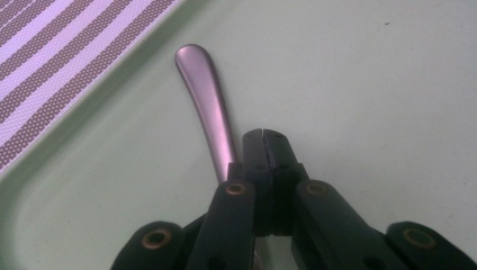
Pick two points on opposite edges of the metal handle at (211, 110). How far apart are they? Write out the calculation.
Actual size ≈ 1.4 cm
Edge pixels: (198, 115), (224, 106)
Apparent size = √((224 − 198)² + (115 − 106)²) = 28 px
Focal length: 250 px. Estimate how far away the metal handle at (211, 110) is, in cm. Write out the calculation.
Depth = focal length × actual size / apparent size = 250 × 1.4 / 28 = 12.5 cm
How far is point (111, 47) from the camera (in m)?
0.144
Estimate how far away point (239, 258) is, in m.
0.048
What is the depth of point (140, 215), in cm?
11.4
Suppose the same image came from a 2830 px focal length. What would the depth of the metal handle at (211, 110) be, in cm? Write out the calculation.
Depth = focal length × actual size / apparent size = 2830 × 1.4 / 28 = 141.5 cm
